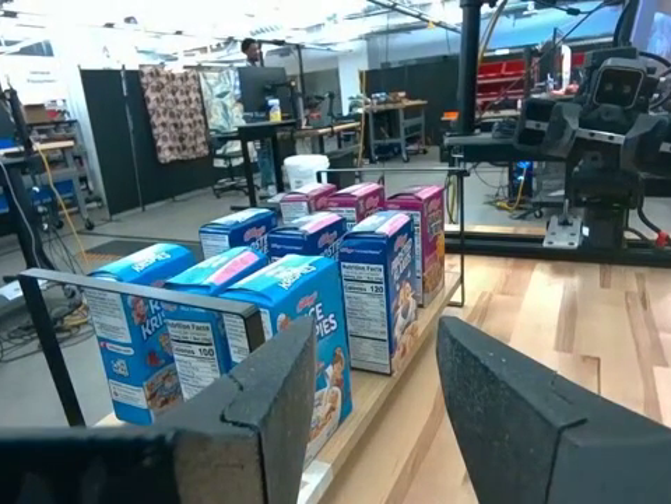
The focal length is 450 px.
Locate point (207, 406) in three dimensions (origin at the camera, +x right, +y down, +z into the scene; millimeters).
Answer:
(-18, 22, 64)

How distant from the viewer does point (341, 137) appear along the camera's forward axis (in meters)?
5.375

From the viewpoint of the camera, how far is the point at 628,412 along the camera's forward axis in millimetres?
62

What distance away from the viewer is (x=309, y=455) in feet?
0.963

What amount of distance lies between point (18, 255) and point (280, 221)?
4425 millimetres

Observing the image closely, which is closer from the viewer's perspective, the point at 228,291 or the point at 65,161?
the point at 228,291

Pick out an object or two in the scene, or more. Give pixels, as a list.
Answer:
- boxes (292, 315)

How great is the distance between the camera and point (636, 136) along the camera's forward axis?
1.555 feet

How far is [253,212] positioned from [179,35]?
5.718 m

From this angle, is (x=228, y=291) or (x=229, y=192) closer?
(x=228, y=291)

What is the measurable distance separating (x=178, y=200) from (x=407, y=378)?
602.5 cm

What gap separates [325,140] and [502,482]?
5325 mm

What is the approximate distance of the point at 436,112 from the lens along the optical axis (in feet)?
17.557

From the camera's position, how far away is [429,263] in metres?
0.494

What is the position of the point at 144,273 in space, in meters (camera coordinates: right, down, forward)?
(-0.135, 0.015, 0.319)

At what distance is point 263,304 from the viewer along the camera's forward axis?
0.249 meters

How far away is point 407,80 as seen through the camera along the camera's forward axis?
5292 mm
